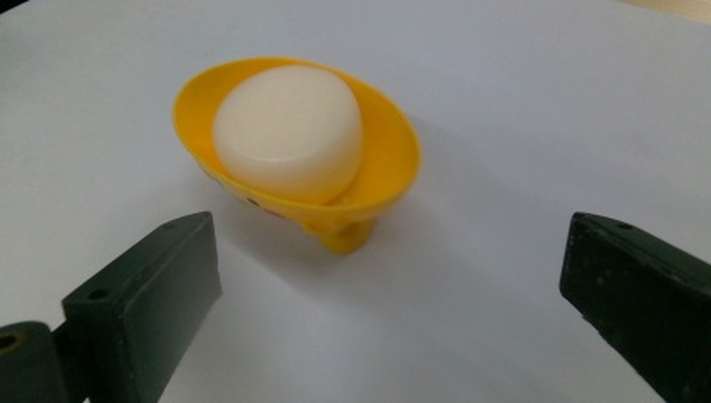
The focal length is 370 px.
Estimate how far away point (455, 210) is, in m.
0.19
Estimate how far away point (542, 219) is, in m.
0.18
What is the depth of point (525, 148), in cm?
20.5
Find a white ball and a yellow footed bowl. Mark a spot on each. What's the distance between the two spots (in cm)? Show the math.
White ball: pixel (287, 128), depth: about 15.1 cm
Yellow footed bowl: pixel (339, 220), depth: about 14.6 cm
Gap in the image plane: about 4.4 cm
Depth gap = 15.1 - 14.6 = 0.5 cm
Total distance = sqrt(gap in the image plane^2 + depth gap^2) = sqrt(4.4^2 + 0.5^2) = 4.4 cm
